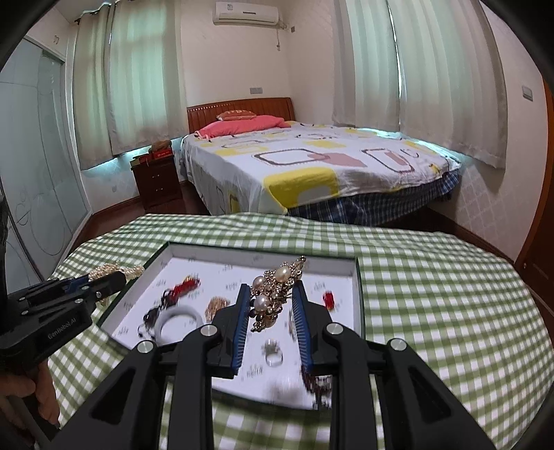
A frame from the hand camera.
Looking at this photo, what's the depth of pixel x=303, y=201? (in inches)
Depth: 21.6 in.
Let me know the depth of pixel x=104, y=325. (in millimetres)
That's 214 mm.
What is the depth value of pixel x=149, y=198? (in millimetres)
I'd say 1919 mm.
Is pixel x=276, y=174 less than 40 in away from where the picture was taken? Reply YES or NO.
YES
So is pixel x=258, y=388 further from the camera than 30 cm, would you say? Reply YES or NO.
NO
